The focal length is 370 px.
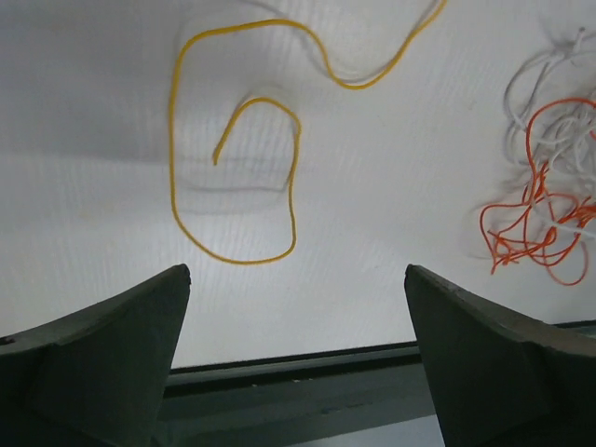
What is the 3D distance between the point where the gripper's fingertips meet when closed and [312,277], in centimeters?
11.0

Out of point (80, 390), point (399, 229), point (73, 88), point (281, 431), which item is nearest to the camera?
point (80, 390)

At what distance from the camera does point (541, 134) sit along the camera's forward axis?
0.238 meters

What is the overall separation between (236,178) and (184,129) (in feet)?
0.119

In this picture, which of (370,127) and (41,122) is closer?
(41,122)

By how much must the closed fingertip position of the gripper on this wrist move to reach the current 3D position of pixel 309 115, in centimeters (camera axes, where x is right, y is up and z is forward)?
(0.6, 7.4, 3.4)

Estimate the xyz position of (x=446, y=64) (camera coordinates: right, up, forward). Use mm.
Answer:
(76, 85, 188)

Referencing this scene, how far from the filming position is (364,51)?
0.172m

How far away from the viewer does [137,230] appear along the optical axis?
19.5cm

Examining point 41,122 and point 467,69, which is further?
point 467,69

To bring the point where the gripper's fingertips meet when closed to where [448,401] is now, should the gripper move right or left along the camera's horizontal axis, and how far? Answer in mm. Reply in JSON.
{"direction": "right", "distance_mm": 45}

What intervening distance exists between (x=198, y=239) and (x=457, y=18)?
0.578ft

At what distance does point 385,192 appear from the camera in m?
0.229

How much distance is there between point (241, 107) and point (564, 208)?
10.93 inches

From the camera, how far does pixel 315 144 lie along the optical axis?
19.4 cm

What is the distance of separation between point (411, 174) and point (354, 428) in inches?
14.03

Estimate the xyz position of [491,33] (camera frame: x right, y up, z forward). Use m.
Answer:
(0.097, 0.100, 0.184)

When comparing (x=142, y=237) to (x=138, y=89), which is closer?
(x=138, y=89)

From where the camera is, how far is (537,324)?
0.282ft

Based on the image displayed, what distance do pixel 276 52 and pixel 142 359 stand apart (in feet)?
0.436

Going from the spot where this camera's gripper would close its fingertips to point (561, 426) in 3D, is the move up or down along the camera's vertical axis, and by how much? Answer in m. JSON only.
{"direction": "down", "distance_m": 0.017}

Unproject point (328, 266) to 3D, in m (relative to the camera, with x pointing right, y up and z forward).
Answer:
(0.019, -0.026, 0.257)

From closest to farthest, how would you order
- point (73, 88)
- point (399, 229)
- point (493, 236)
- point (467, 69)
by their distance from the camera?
point (73, 88) → point (467, 69) → point (399, 229) → point (493, 236)

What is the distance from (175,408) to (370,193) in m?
0.241

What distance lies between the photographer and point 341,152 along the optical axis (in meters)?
0.202

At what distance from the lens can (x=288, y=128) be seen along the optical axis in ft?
0.605

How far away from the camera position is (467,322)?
0.094 m
